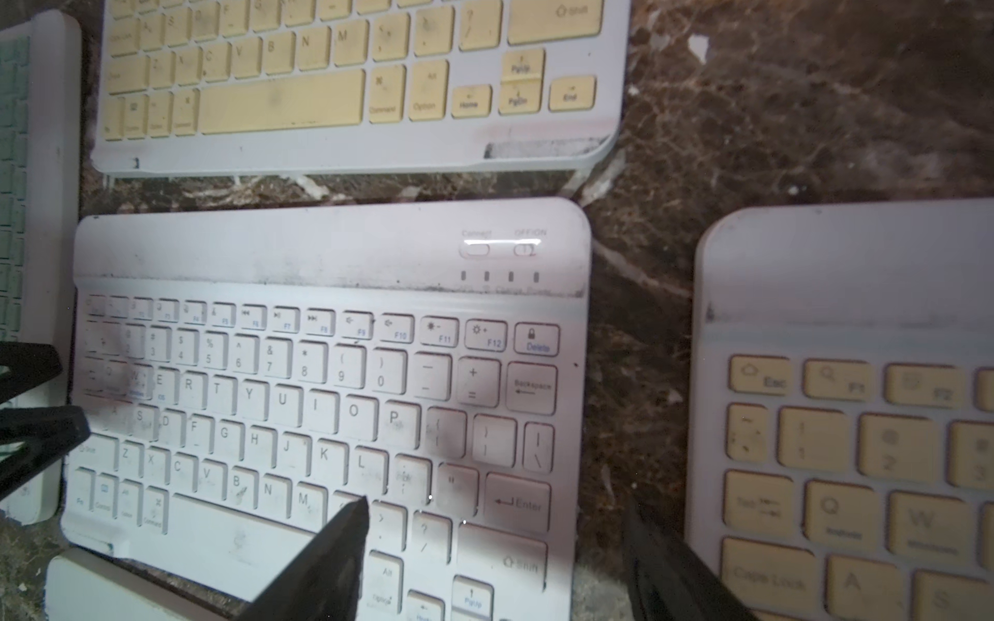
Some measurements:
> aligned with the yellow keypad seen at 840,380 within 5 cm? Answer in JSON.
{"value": false}
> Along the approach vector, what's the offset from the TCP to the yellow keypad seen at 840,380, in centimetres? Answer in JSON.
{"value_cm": 1.1}
